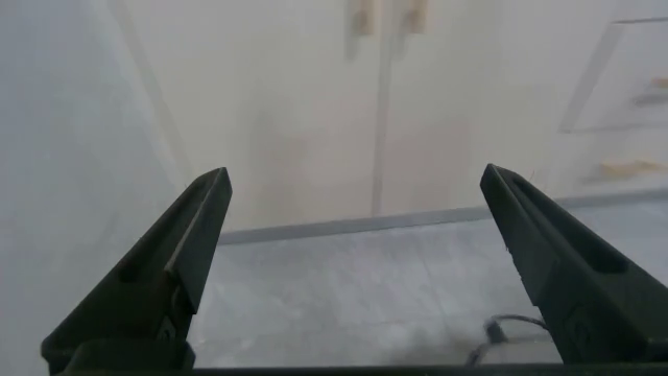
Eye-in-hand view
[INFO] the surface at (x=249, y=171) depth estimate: 720 mm.
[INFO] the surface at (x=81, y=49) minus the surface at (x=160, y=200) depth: -175 mm.
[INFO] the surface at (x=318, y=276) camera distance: 879 mm.
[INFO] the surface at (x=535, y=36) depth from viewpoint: 591 mm.
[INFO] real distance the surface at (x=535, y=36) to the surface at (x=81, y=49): 707 mm.
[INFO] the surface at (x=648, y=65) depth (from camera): 658 mm.
